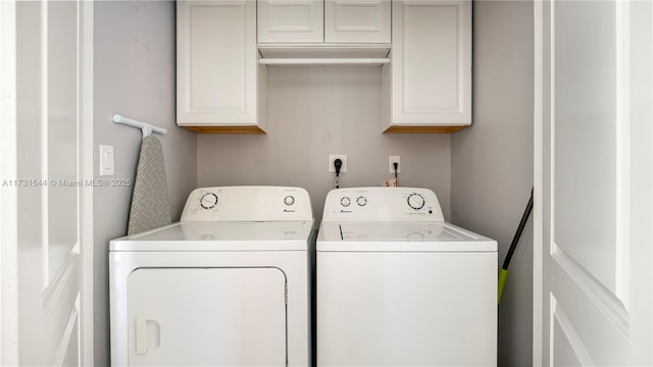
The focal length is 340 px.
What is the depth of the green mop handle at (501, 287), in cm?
137.1
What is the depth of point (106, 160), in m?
1.19
